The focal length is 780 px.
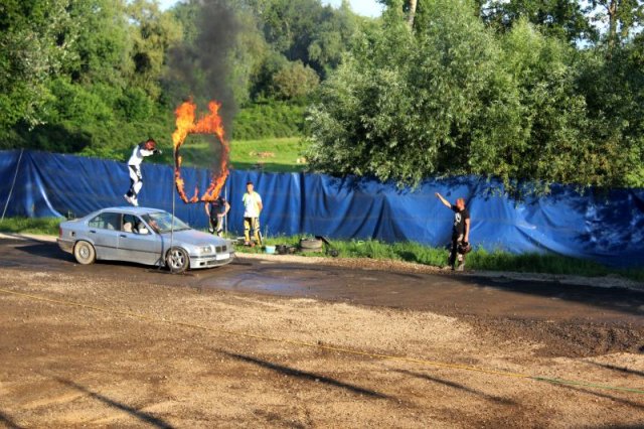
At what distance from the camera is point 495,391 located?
9.04 m

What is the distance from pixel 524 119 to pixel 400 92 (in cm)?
334

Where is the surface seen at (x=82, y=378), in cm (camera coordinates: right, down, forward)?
(-285, 194, 928)

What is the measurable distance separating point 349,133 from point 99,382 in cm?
1427

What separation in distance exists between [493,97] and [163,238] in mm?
9537

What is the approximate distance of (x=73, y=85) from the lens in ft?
196

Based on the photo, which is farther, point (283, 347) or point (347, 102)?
point (347, 102)

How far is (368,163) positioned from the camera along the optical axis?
72.2ft

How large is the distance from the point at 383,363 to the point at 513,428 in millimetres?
2629

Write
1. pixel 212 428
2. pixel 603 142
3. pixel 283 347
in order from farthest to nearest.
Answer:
1. pixel 603 142
2. pixel 283 347
3. pixel 212 428

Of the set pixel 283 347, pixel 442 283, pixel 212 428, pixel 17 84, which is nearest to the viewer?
pixel 212 428

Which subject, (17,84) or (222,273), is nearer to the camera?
(222,273)

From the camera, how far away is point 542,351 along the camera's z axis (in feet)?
36.1

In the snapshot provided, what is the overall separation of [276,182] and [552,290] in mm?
10120

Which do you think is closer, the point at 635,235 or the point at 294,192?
the point at 635,235

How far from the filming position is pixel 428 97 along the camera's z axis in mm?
20672

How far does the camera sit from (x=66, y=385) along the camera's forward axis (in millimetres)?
9000

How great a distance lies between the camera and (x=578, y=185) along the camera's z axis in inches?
767

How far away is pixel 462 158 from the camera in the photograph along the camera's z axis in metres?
21.5

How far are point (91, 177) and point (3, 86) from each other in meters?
6.29

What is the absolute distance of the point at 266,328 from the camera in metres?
12.1

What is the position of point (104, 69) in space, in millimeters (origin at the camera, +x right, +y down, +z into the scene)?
(-17645, -11696, 63375)

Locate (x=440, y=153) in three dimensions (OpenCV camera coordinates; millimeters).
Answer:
(3256, -1676, 21547)
